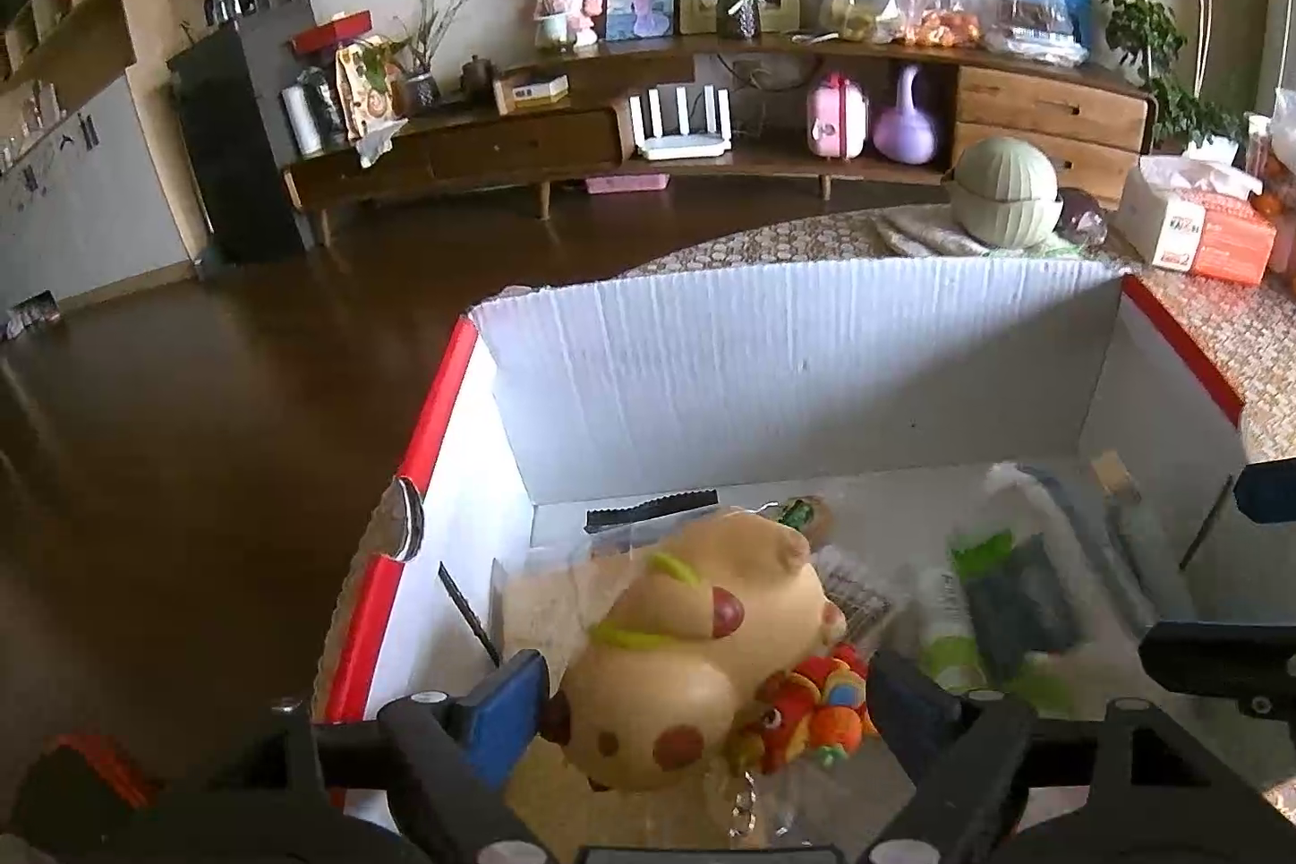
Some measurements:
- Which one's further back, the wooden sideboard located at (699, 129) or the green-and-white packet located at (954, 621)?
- The wooden sideboard.
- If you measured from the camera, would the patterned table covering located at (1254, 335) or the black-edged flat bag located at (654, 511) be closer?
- The black-edged flat bag.
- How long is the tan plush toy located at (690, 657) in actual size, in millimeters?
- 69 mm.
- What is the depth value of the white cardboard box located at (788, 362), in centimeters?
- 26.5 cm.
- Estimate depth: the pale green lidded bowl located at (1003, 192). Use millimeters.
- 415 mm.
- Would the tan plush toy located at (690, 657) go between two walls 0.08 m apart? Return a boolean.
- True
